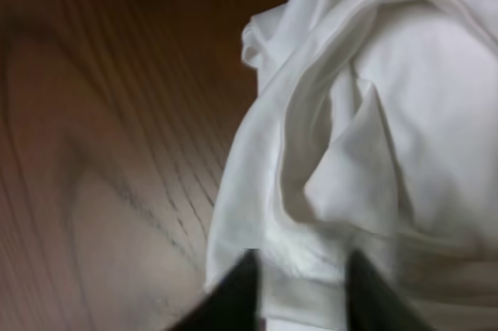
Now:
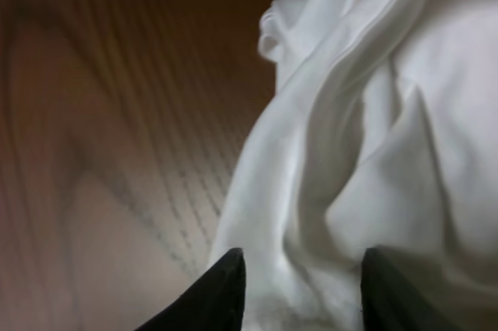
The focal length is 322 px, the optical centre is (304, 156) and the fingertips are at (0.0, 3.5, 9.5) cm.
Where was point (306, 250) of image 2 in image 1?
[289, 220]
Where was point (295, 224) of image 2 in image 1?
[279, 199]
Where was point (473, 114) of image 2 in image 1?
[418, 105]
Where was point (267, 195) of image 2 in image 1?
[255, 177]
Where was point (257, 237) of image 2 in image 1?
[249, 214]
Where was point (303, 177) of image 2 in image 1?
[283, 163]
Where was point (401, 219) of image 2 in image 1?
[363, 190]
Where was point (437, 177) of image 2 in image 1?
[392, 156]
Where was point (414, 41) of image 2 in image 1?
[368, 48]
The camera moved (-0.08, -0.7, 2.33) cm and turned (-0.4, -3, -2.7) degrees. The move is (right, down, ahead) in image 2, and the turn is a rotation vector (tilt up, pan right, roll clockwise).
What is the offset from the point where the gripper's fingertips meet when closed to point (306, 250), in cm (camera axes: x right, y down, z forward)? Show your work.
Same point in image 1: (289, 220)
Lens distortion: small
With the camera's turn undone = (289, 220) rotated by (0.4, 3, 2.7) degrees = (303, 217)
Shift in y = 217 - 250 = -33 px
Pixels from centre = 217 - 156 = 61 px
Depth = (focal length * move down - pixels from centre * move ahead) / shift = (322 * (-0.7) - 61 * 2.33) / (-33) = (-225.4 - 142.13) / (-33) = -367.53 / (-33) = 11.1 cm
Right of the camera = (x - centre x) * depth / focal length = (306 - 304) * 11.1 / 322 = 0.1 cm
Down from the camera = (y - centre y) * depth / focal length = (250 - 156) * 11.1 / 322 = 3.2 cm
From the fingertips = (right, down, depth) - fingertips = (0.1, 3.2, 11.1) - (0.0, 3.5, 9.5) = (0.1, -0.3, 1.6) cm
Between the fingers? no
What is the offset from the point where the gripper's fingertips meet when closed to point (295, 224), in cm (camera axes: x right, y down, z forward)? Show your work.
Same point in image 1: (279, 199)
Lens distortion: small
With the camera's turn undone = (279, 199) rotated by (0.4, 3, 2.7) degrees = (294, 196)
Shift in y = 196 - 224 = -28 px
Pixels from centre = 196 - 156 = 40 px
Depth = (focal length * move down - pixels from centre * move ahead) / shift = (322 * (-0.7) - 40 * 2.33) / (-28) = (-225.4 - 93.2) / (-28) = -318.6 / (-28) = 11.4 cm
Right of the camera = (x - centre x) * depth / focal length = (295 - 304) * 11.4 / 322 = -0.3 cm
Down from the camera = (y - centre y) * depth / focal length = (224 - 156) * 11.4 / 322 = 2.4 cm
From the fingertips = (right, down, depth) - fingertips = (-0.3, 2.4, 11.4) - (0.0, 3.5, 9.5) = (-0.3, -1.1, 1.9) cm
Between the fingers? no
